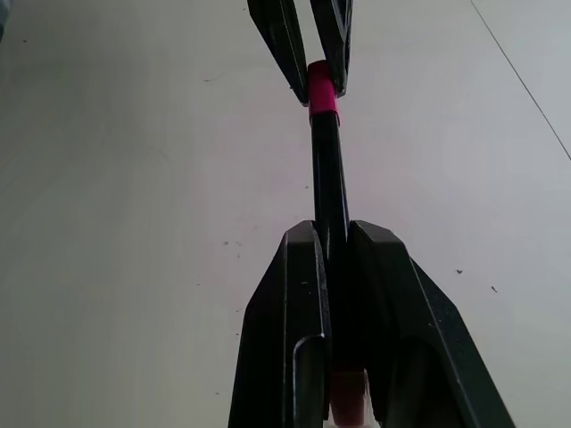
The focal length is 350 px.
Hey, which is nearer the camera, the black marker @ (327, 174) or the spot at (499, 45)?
The black marker @ (327, 174).
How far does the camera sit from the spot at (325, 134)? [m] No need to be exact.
Approximately 0.11 meters.
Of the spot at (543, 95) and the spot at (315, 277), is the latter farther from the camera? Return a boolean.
False
